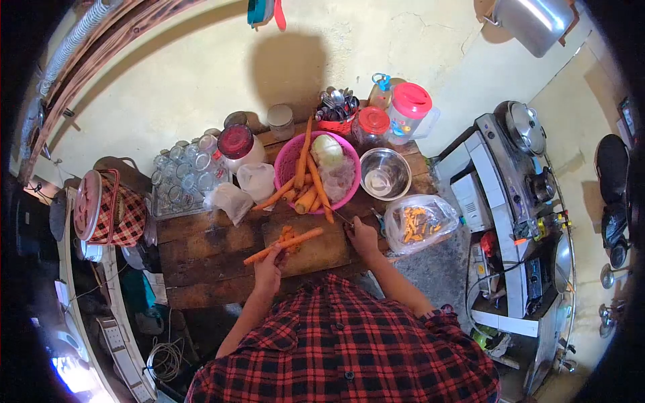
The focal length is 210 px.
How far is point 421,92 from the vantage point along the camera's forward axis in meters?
0.548

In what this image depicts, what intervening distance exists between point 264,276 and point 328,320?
0.225m

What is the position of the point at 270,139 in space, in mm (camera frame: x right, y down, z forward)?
(-219, -222, 762)

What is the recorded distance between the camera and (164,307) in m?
1.013

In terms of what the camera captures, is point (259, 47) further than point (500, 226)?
No

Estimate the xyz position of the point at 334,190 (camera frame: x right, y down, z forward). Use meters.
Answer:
(0.021, -0.017, 0.588)

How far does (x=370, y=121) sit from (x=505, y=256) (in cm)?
123.7

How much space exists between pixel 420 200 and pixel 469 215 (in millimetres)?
1201

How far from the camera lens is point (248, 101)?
22.76 inches

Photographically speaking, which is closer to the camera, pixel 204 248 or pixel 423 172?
pixel 204 248

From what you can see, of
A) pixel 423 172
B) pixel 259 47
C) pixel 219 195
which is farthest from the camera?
pixel 423 172

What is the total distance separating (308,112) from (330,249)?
0.479 metres

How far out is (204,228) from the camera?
2.070 feet

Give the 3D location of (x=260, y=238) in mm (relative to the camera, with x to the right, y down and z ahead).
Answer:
(-214, 135, 641)

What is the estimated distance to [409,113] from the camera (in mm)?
568

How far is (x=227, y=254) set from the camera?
2.008 feet

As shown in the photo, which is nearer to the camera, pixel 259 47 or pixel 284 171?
pixel 259 47

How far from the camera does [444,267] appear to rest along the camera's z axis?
4.603ft

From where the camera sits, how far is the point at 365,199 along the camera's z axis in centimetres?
70.9

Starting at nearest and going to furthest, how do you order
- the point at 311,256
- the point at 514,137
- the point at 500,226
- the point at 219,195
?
1. the point at 219,195
2. the point at 311,256
3. the point at 514,137
4. the point at 500,226

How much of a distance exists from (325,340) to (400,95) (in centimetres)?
61.5

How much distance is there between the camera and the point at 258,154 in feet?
1.953

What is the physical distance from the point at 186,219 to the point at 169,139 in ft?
1.088
